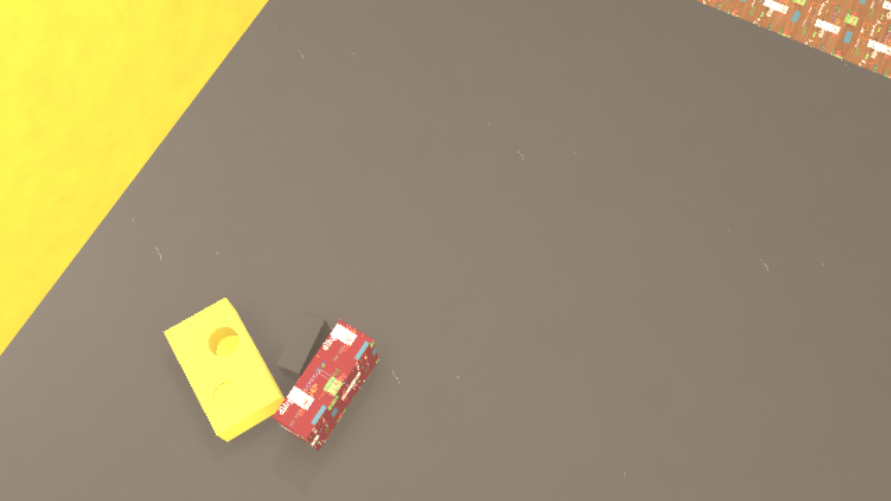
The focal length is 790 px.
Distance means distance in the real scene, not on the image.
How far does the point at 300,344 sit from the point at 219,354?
12.4 centimetres
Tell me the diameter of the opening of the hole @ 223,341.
4.0 centimetres
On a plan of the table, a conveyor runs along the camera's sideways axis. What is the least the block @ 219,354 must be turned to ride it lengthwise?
58°
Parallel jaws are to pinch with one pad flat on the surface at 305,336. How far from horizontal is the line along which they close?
90°
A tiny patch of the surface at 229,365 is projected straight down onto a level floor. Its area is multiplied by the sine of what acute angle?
90°
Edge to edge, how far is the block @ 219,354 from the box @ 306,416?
1.9 centimetres
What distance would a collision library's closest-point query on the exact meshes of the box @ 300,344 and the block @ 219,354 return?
1.4 centimetres
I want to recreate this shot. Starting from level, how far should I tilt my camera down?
68°
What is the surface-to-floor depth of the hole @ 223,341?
4.2 centimetres
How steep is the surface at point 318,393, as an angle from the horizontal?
0°
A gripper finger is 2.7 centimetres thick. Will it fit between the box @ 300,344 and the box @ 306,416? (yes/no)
no
